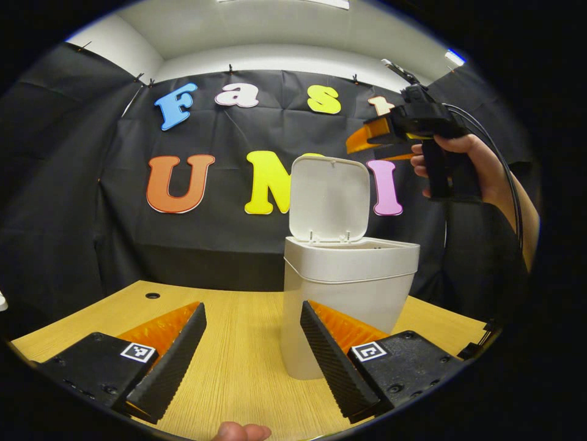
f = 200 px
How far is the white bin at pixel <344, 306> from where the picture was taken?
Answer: 21.6 centimeters.
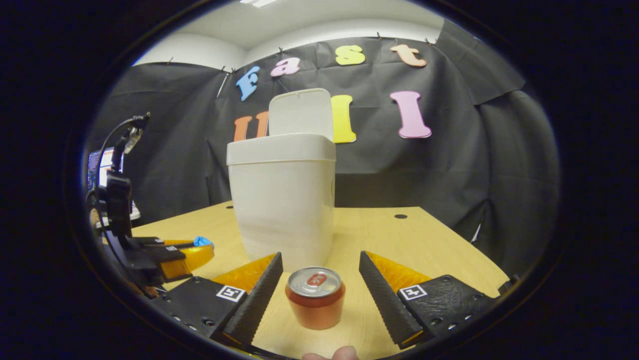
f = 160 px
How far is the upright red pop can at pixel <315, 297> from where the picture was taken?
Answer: 12.5 centimeters.
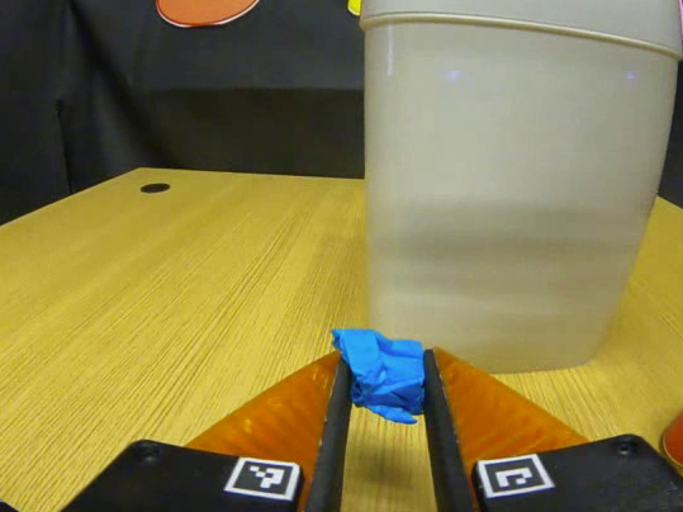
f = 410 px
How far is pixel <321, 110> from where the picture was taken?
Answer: 68.7 centimeters.
